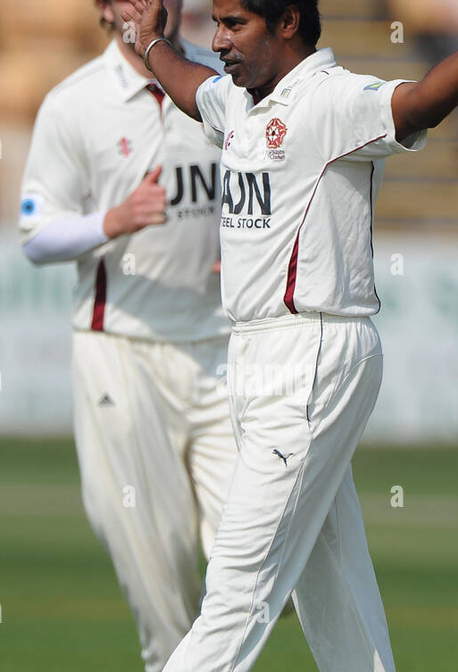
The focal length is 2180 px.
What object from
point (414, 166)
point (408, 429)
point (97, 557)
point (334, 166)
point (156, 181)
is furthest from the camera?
point (414, 166)

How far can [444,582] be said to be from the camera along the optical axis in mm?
14300

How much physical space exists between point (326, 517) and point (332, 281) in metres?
0.70

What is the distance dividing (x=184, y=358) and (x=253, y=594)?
2.32 m

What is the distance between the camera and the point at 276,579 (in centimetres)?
596

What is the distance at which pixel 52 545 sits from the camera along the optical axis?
51.6 feet

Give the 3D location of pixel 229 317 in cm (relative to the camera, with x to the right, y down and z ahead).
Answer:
(0, -5, 607)

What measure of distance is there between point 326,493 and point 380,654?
0.54m

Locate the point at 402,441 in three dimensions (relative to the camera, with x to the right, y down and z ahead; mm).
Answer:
(1655, 1006, 20765)

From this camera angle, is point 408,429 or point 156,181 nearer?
point 156,181

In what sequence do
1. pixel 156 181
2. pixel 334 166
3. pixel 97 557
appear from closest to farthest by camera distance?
pixel 334 166 < pixel 156 181 < pixel 97 557

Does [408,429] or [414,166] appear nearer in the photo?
[408,429]

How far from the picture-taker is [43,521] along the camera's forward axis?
16763mm

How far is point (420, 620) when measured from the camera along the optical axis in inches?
497

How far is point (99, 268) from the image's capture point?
322 inches

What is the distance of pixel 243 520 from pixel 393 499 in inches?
466

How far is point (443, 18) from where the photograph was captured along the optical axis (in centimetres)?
2480

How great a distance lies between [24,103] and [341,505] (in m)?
18.9

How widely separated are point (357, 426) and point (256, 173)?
2.46 feet

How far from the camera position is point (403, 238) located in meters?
22.5

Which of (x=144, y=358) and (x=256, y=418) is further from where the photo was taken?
(x=144, y=358)

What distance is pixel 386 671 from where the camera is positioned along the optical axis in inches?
244

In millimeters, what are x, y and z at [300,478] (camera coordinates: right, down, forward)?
(195, 389, 5928)
